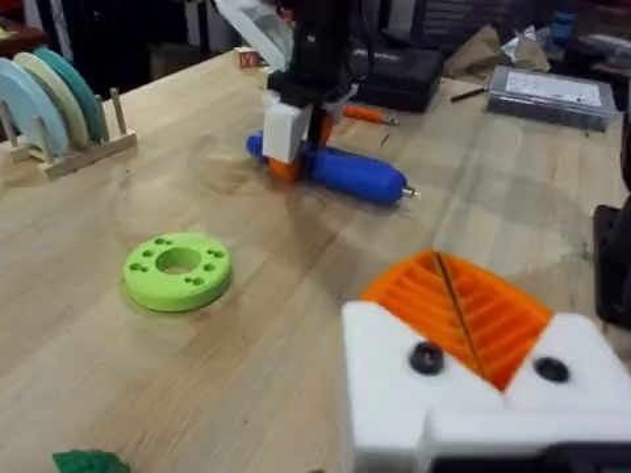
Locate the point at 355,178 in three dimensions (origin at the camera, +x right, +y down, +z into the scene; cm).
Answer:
(4.4, -6.4, 52.4)

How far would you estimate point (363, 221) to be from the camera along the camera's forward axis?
1.689ft

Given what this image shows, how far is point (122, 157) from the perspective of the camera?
601 mm

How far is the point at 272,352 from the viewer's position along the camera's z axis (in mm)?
361

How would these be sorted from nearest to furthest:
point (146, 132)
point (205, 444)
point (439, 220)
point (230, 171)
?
point (205, 444) < point (439, 220) < point (230, 171) < point (146, 132)

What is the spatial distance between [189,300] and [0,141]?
4.944ft

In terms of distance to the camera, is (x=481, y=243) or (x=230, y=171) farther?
(x=230, y=171)

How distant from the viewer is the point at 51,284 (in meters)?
0.409

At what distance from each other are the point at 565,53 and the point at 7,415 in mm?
1655

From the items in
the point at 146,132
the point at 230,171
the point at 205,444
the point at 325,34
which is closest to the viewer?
the point at 205,444

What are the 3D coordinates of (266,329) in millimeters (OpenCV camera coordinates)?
(-39, 74, 381)

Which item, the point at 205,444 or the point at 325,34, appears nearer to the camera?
the point at 205,444

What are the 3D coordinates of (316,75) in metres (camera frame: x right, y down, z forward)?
(0.001, -0.165, 0.493)

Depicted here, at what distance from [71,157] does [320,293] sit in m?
0.352

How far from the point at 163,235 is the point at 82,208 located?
127 millimetres

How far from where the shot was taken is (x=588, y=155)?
0.687 metres

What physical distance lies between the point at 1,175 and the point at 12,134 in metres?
0.056

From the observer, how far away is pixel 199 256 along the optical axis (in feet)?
1.380

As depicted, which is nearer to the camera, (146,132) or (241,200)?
(241,200)

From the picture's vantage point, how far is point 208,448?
0.976 ft

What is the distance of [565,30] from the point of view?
61.46 inches

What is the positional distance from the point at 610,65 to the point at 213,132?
1.318 m

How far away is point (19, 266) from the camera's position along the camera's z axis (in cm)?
42.6
